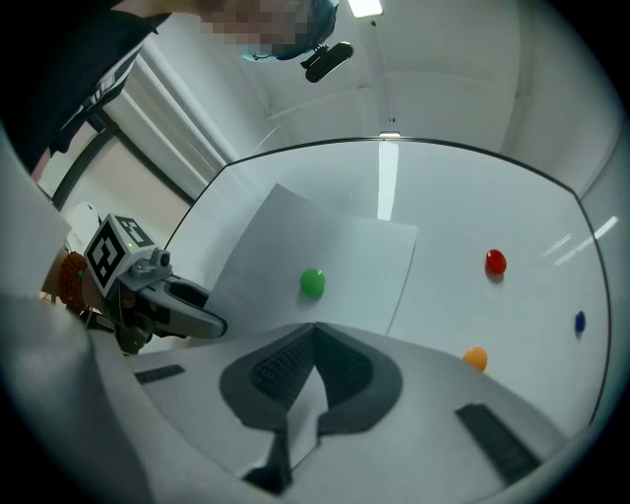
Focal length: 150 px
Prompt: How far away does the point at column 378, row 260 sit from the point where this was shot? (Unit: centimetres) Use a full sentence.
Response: The distance from the camera to the point at column 378, row 260 is 16.9 cm.

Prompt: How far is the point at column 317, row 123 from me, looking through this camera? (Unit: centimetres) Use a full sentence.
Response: From the viewpoint of this photo, the point at column 317, row 123 is 173.1 cm away.

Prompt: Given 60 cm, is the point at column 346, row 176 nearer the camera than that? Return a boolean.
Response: True

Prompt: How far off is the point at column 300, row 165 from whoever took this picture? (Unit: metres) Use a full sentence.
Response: The estimated depth of the point at column 300, row 165 from the camera is 0.325 m.

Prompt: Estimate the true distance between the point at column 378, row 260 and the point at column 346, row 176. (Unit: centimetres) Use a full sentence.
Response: Measured in 3D, the distance from the point at column 378, row 260 to the point at column 346, row 176 is 17.2 cm.

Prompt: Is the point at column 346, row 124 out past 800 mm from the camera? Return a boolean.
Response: True

